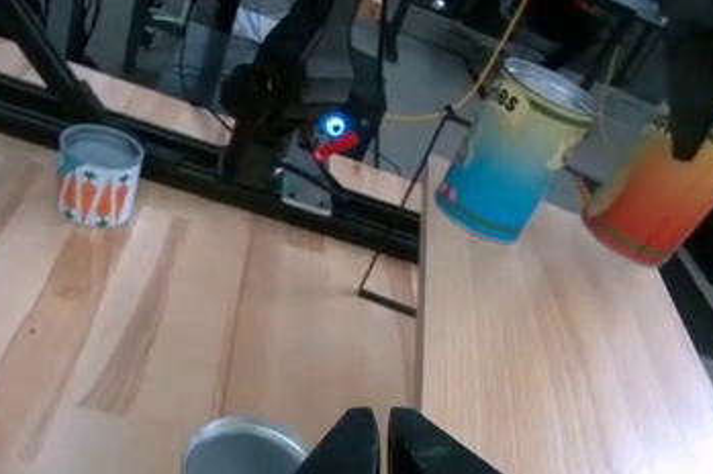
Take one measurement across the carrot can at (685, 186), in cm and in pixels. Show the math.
Real size ≈ 6.0 cm
Edge pixels: (638, 145), (712, 210)
Size in the image = √((712 - 638)² + (210 - 145)²) = 98 px
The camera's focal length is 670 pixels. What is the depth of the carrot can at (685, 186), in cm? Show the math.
Distance = focal length × real size / size in the image = 670 × 6.0 / 98 = 41.0 cm
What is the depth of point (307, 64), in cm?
54.1
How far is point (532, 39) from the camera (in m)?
4.382
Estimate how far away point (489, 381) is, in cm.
32.9
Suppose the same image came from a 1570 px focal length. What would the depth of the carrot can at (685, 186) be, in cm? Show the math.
Distance = focal length × real size / size in the image = 1570 × 6.0 / 98 = 96.1 cm
